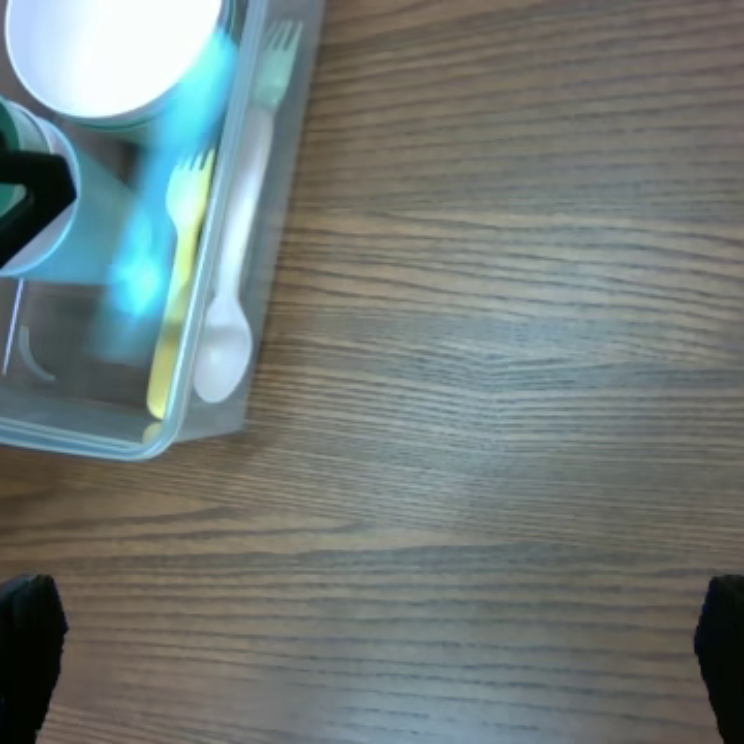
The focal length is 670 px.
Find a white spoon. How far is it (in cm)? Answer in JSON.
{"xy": [226, 331], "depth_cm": 29.3}
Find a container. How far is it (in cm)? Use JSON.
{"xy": [15, 383], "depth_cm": 39.7}
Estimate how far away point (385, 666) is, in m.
0.34
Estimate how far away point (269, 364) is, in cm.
36.4
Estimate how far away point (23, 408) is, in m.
0.33
